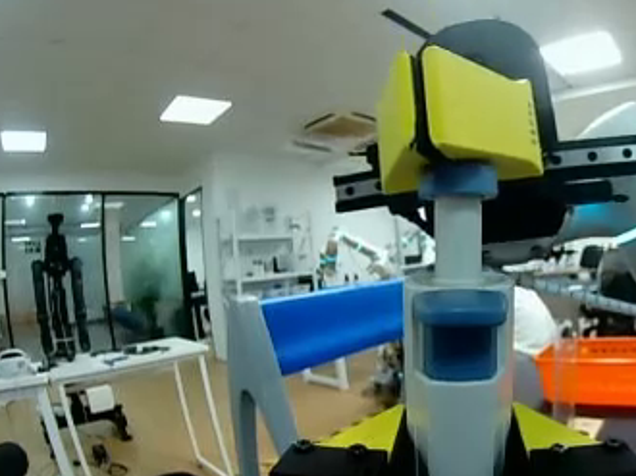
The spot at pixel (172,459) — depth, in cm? Estimated at 216.9 cm.
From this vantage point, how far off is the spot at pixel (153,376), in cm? It's about 425.8 cm away.
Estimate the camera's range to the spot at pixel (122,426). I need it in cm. 250.5 cm, roughly.
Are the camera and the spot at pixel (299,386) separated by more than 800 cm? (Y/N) N
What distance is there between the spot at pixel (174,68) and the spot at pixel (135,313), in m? About 3.721 m.
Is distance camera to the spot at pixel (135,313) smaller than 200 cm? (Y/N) N
